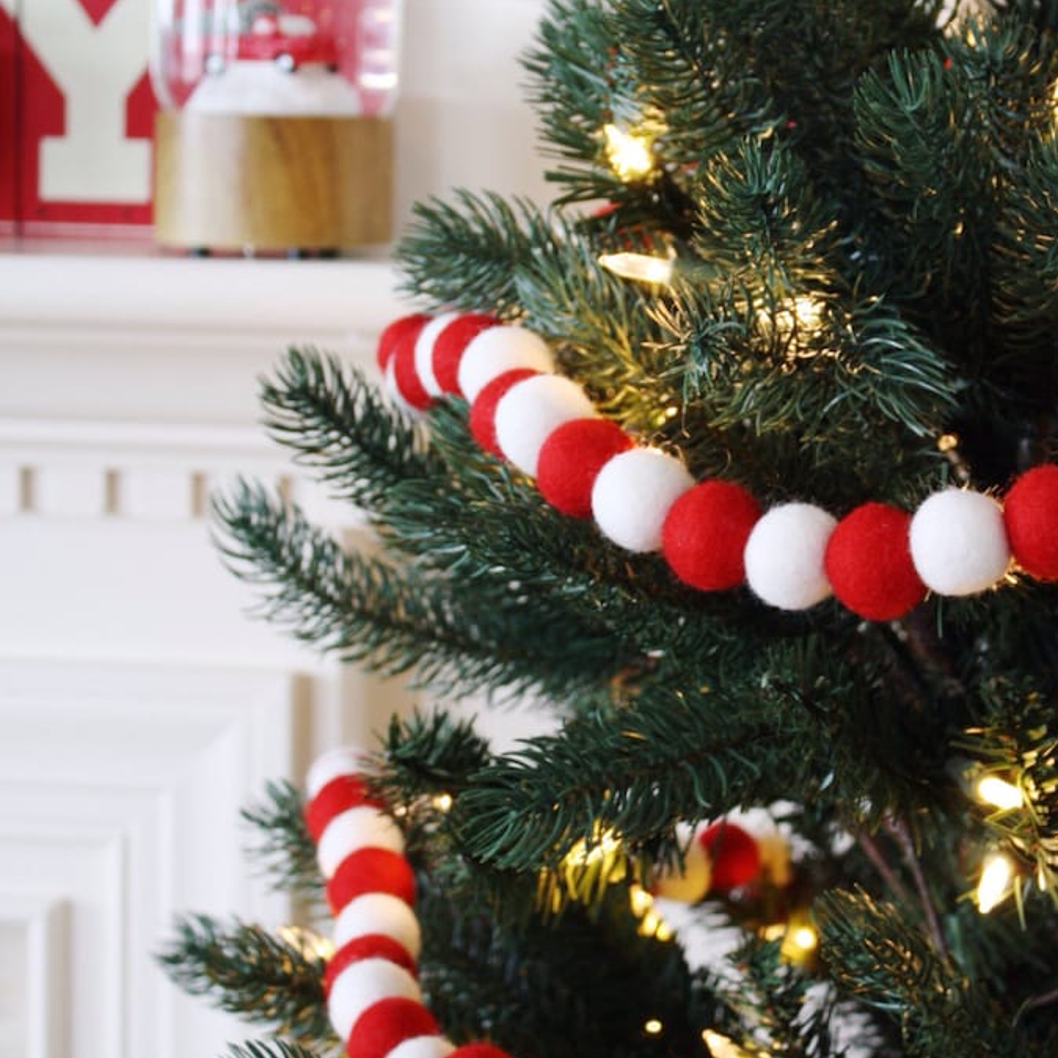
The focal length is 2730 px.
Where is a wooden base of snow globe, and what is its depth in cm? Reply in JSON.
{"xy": [272, 181], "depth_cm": 106.0}
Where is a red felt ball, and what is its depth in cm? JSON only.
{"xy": [1052, 521], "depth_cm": 59.8}
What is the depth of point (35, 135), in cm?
118.0
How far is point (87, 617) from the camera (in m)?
1.180
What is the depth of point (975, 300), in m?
0.660
